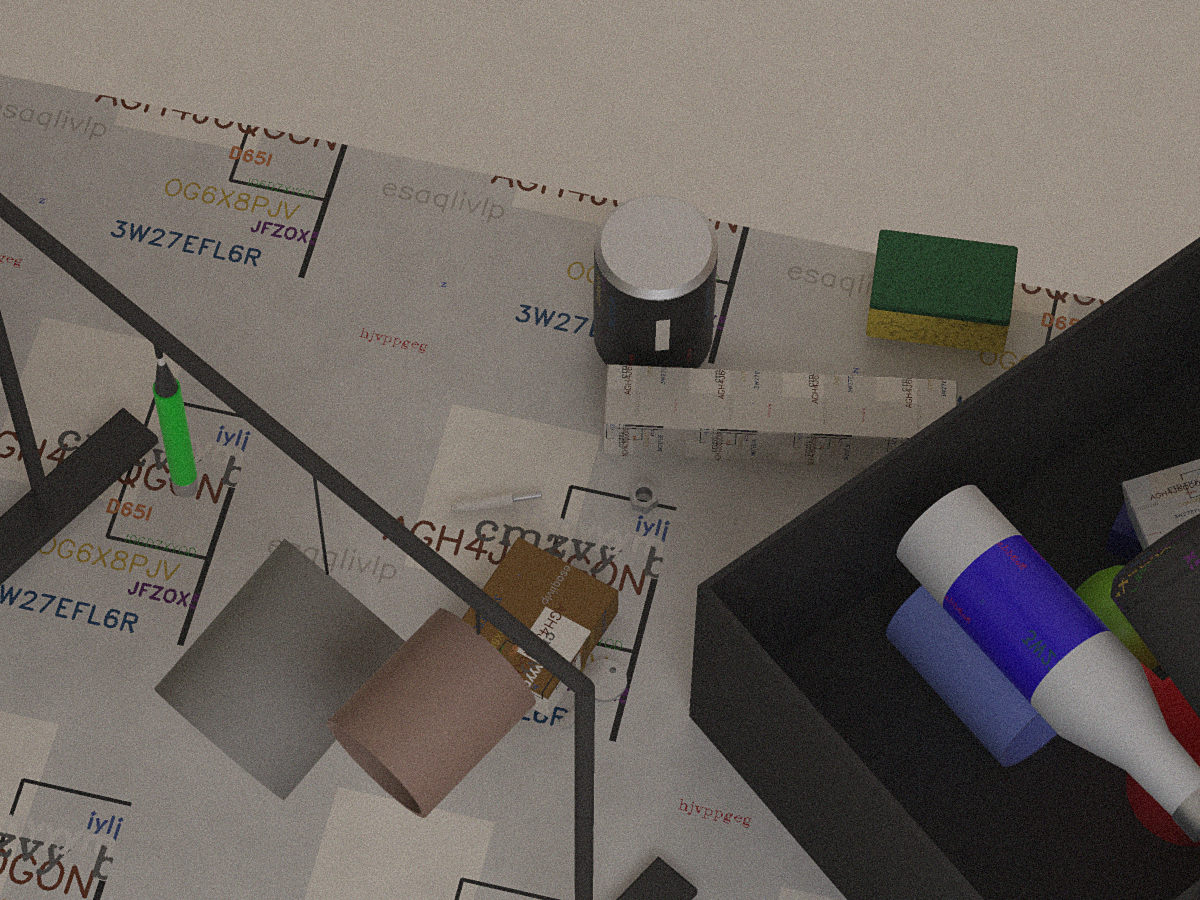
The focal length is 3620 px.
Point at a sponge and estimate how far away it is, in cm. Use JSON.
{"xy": [942, 291], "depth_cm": 222.3}
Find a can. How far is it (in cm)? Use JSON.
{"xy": [654, 284], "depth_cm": 214.3}
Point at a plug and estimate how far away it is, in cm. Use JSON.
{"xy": [492, 501], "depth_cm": 218.8}
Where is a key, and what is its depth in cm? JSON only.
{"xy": [603, 683], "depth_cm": 213.4}
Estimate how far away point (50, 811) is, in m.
2.096
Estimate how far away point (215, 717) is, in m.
1.865
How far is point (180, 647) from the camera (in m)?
2.148
